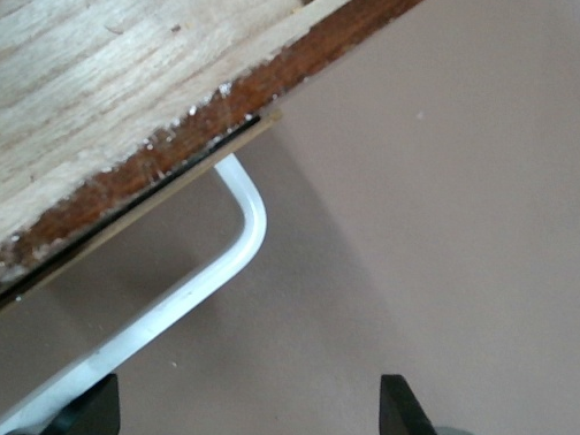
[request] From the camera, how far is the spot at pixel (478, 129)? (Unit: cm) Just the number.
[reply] 34
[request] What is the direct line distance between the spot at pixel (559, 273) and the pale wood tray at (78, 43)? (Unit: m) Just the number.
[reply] 0.36
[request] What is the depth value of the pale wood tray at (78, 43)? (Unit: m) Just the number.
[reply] 0.16
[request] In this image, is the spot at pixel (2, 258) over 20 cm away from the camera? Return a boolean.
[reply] False
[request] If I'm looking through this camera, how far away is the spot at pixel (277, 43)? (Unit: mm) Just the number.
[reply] 105
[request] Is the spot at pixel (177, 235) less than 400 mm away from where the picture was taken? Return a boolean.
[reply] True
